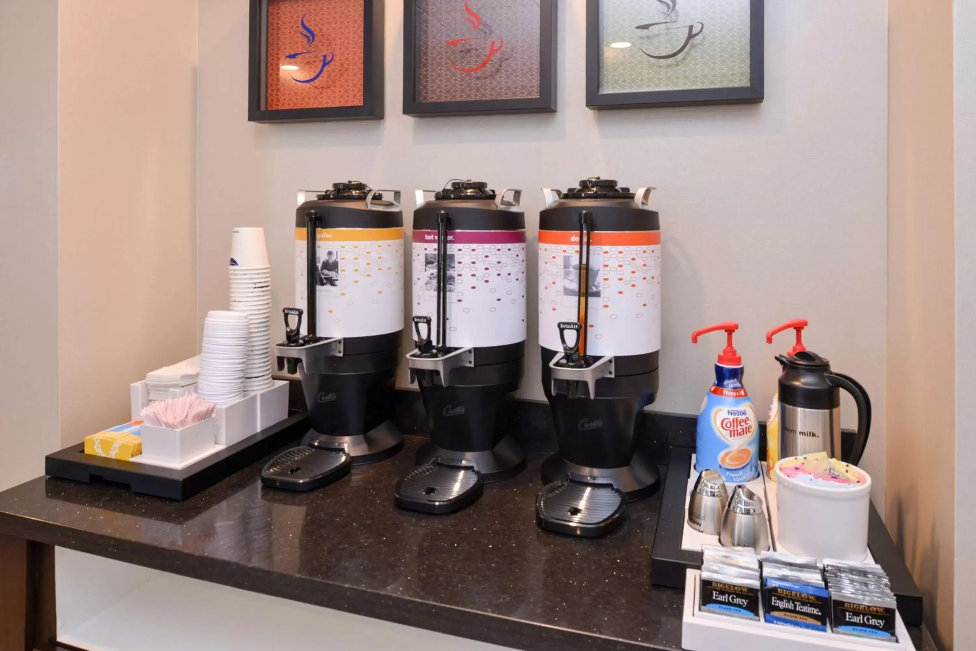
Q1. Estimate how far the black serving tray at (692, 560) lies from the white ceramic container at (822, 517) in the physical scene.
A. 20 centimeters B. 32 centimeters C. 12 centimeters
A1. A

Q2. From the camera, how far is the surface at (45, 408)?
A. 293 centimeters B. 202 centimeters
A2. B

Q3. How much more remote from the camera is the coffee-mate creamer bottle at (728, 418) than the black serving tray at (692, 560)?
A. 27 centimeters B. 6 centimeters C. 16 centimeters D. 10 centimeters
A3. A

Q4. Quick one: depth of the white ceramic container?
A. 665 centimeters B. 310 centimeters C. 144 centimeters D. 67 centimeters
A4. C

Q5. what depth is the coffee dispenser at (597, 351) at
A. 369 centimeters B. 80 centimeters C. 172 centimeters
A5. C

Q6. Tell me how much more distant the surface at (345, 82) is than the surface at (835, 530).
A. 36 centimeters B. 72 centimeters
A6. B

